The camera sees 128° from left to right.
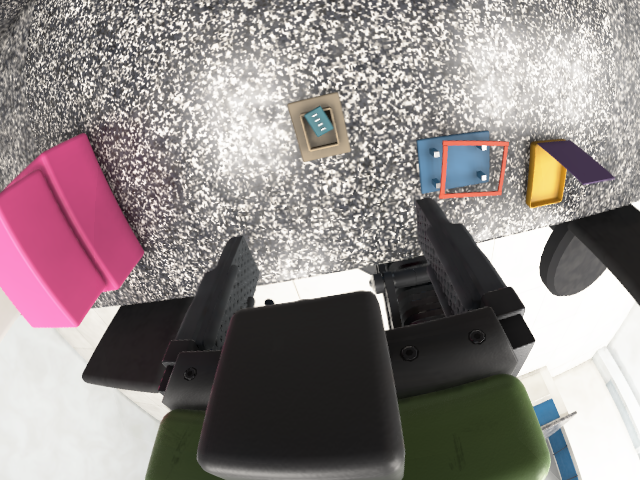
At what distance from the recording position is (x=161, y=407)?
9.484ft

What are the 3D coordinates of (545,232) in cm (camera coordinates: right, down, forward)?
(142.1, -4.7, 142.3)

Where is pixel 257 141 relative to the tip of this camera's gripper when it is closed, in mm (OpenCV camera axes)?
(-108, -159, 283)

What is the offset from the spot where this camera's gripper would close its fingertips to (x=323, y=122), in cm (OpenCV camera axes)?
(-0.2, -17.1, 23.8)

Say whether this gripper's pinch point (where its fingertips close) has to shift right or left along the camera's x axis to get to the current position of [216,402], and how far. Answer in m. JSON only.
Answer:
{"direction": "left", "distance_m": 0.024}

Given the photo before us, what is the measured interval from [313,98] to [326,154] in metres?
0.093

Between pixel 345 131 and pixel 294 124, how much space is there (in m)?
0.080

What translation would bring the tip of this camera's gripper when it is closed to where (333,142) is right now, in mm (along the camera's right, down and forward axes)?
(14, -153, 276)

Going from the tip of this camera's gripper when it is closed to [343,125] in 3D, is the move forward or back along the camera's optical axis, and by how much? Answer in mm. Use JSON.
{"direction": "forward", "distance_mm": 262}

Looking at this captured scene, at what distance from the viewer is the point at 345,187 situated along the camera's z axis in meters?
0.487

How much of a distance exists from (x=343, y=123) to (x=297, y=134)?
74mm

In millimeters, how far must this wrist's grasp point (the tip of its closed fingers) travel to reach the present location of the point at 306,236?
386

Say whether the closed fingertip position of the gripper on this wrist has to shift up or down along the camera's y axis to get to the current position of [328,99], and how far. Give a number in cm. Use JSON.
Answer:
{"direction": "up", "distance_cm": 21.1}

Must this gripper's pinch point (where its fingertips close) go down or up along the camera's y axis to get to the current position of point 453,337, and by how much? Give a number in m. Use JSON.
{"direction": "down", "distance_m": 0.025}

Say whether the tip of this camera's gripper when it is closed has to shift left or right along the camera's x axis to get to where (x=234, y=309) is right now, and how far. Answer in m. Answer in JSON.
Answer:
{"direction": "left", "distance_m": 0.047}

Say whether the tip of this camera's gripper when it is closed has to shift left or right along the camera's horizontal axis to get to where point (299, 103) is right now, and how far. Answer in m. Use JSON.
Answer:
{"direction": "left", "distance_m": 0.038}

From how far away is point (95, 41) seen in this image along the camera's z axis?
31.3 centimetres

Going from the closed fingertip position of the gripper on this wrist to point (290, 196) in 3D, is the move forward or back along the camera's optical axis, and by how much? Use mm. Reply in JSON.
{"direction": "forward", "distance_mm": 339}

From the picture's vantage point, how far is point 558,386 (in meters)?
2.525

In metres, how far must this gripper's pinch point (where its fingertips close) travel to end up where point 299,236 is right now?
0.387
